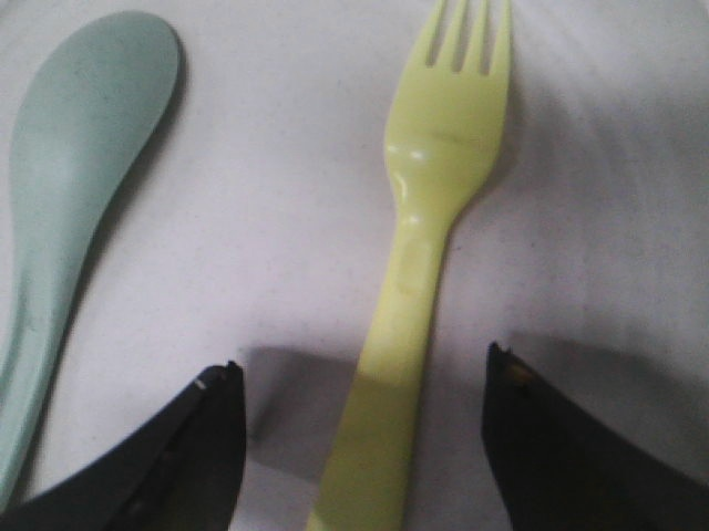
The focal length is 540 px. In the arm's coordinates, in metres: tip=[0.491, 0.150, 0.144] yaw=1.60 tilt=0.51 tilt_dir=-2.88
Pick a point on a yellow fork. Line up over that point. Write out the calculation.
Yellow fork: pixel (447, 116)
Spot straight below the gripper: (368, 397)
Offset right in the picture ~ 0.021 m
Offset up in the picture ~ 0.062 m
Picture right, in the arm's axes = (cos(yaw), sin(yaw)) = (cos(1.60), sin(1.60)) = (-0.029, 1.000)
Picture up, in the arm's axes = (-sin(yaw), cos(yaw)) = (-1.000, -0.029)
Move = offset right * picture right + offset up * picture up = 0.021 * (-0.029, 1.000) + 0.062 * (-1.000, -0.029) = (-0.063, 0.019) m
Target = tip + move = (0.491, 0.150) + (-0.063, 0.019) = (0.428, 0.169) m
Length of the move = sqrt((-0.063)**2 + 0.019**2) = 0.066 m
Already lined up (within 0.02 m)? 0.066 >= 0.02, so no
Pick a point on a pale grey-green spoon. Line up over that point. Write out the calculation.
Pale grey-green spoon: pixel (94, 104)
Spot straight below the gripper: (368, 397)
Offset right in the picture ~ -0.060 m
Offset up in the picture ~ 0.069 m
Picture right, in the arm's axes = (cos(yaw), sin(yaw)) = (cos(1.60), sin(1.60)) = (-0.029, 1.000)
Picture up, in the arm's axes = (-sin(yaw), cos(yaw)) = (-1.000, -0.029)
Move = offset right * picture right + offset up * picture up = -0.060 * (-0.029, 1.000) + 0.069 * (-1.000, -0.029) = (-0.067, -0.062) m
Target = tip + move = (0.491, 0.150) + (-0.067, -0.062) = (0.424, 0.088) m
Length of the move = sqrt((-0.067)**2 + (-0.062)**2) = 0.091 m
Already lined up (within 0.02 m)? 0.091 >= 0.02, so no
